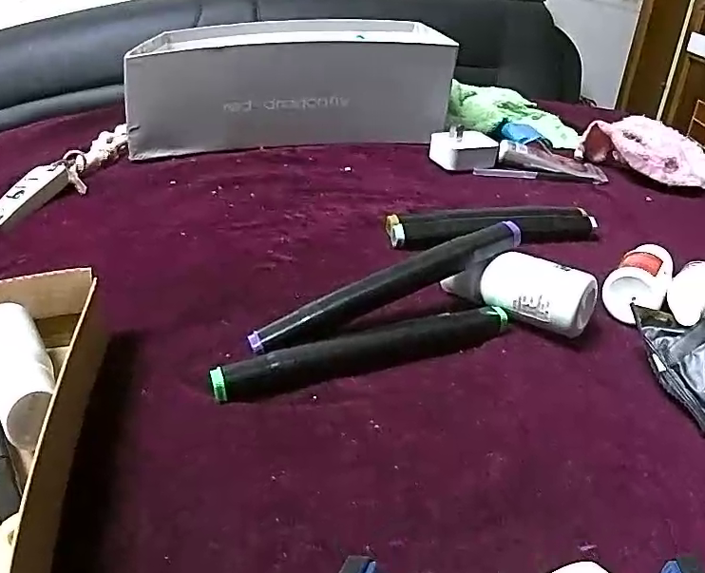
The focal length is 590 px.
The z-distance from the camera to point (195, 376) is 25.7 cm.
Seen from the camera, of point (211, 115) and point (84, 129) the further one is point (84, 129).
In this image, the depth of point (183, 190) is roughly 43.7 cm.
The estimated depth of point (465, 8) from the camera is 145.2 cm.
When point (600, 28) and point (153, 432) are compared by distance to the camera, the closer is point (153, 432).
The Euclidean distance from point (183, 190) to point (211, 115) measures 8.4 cm.
